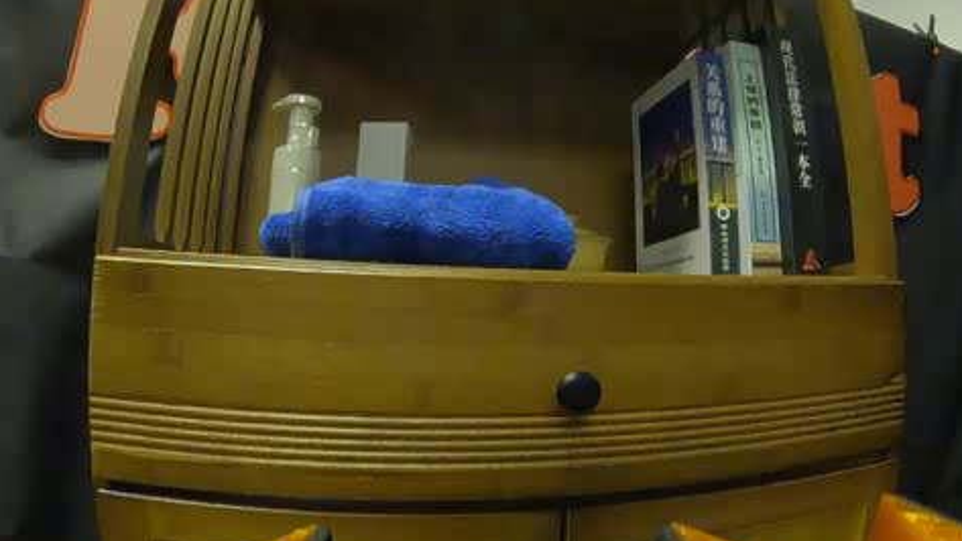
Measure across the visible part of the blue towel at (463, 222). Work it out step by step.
True size ≈ 16.4 cm
Opposite edges: (301, 217), (572, 227)
Size in pixels = √((572 - 301)² + (227 - 217)²) = 271 px
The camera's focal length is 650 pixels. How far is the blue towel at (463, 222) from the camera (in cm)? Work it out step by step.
Depth = focal length × true size / size in pixels = 650 × 16.4 / 271 = 39.3 cm
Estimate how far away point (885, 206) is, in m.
0.425
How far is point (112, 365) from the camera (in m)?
0.295
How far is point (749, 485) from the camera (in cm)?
35.7
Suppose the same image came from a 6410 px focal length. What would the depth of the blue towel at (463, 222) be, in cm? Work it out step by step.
Depth = focal length × true size / size in pixels = 6410 × 16.4 / 271 = 387.9 cm
